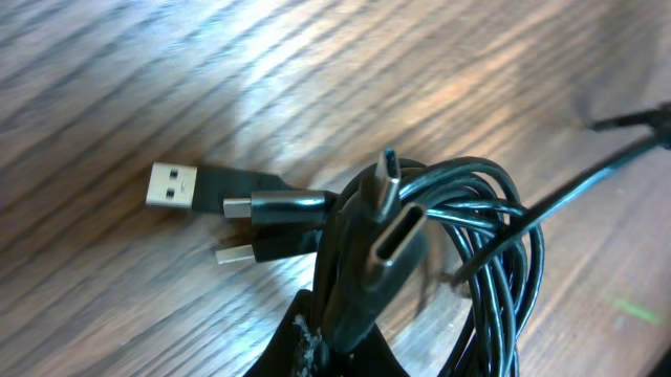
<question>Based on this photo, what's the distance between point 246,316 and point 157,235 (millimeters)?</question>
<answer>45 millimeters</answer>
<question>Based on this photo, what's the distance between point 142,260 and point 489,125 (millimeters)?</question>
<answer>154 millimeters</answer>
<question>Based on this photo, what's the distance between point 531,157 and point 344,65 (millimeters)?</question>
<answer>119 millimeters</answer>
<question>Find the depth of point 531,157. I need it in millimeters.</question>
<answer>180 millimeters</answer>
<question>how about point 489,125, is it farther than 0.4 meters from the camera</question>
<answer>Nope</answer>
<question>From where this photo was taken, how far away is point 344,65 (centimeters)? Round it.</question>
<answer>12 centimeters</answer>
